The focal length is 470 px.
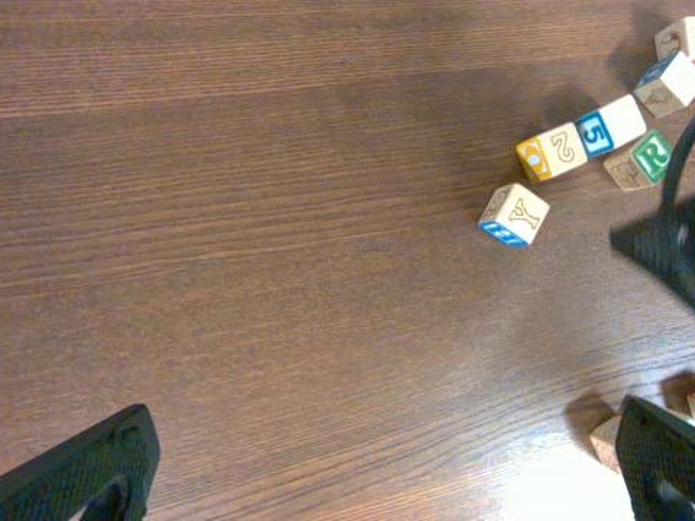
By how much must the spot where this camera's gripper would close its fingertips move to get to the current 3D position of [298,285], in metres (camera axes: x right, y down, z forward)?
(-0.039, -0.017, 0.218)

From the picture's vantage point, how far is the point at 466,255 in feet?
1.078

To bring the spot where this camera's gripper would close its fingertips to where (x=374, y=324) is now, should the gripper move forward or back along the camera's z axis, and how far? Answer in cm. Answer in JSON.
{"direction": "forward", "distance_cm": 22.4}

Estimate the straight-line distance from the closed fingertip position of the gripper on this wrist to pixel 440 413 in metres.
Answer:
0.246

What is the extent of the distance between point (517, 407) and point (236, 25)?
0.326 meters

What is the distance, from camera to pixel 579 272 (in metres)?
0.340

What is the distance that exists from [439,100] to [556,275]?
0.154 metres

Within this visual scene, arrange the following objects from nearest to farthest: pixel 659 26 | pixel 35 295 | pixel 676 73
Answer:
pixel 35 295, pixel 676 73, pixel 659 26

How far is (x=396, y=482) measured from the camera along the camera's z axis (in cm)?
31.8

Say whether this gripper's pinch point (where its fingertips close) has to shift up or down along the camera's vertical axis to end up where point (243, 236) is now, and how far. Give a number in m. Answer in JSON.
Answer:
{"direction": "up", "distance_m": 0.049}

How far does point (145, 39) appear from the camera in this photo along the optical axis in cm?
30.6

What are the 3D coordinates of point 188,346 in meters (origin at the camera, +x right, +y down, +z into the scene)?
(-0.098, 0.054, 0.303)

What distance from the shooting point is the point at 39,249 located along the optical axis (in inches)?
11.60

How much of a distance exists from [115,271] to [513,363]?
0.272m

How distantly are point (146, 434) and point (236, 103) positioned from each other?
25.7 cm

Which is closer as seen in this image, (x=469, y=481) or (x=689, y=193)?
(x=469, y=481)

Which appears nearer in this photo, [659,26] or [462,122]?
[462,122]

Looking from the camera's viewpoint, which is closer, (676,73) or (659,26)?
(676,73)

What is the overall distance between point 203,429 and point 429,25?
31.2cm

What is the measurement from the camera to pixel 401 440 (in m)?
0.319

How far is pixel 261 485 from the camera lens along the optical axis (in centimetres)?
30.6

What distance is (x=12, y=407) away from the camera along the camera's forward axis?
29.0 cm

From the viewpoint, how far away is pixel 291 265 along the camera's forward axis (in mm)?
313

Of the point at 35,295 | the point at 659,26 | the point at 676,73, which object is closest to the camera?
the point at 35,295

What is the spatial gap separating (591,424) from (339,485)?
7.58 inches

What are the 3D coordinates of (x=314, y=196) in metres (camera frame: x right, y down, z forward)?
(-0.021, -0.043, 0.316)

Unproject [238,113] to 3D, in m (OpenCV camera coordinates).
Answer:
(-0.070, -0.095, 0.311)
